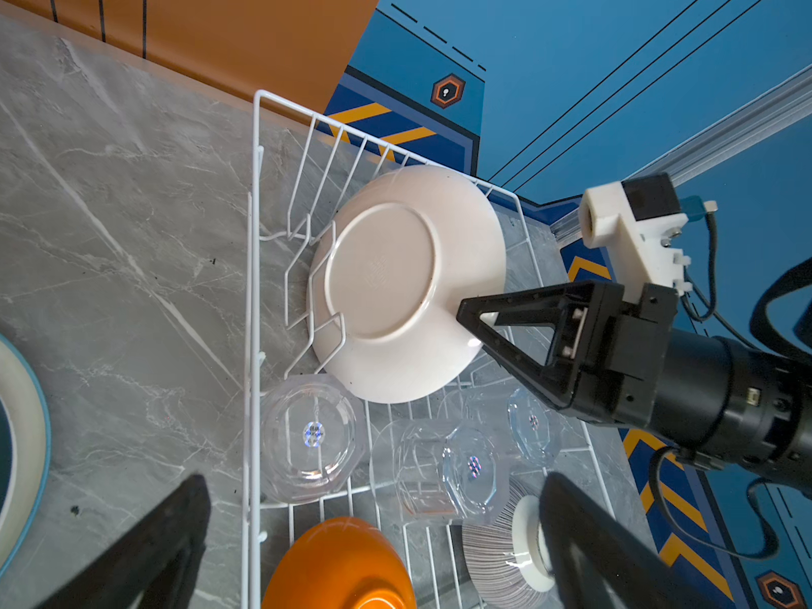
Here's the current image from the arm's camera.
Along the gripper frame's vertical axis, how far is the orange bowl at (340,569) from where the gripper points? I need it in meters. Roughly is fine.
The gripper should go 0.16 meters down.
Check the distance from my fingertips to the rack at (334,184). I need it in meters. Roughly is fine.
Distance is 0.39 meters.
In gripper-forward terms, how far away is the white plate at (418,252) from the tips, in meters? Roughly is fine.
Approx. 0.19 meters.
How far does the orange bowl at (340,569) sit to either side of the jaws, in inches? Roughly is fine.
Estimate: 1 inch left.
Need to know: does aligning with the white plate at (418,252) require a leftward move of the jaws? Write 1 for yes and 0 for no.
0
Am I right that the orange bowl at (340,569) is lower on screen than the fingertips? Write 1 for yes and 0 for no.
1.
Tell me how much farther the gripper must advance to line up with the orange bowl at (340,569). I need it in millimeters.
The orange bowl at (340,569) is 63 millimeters ahead.
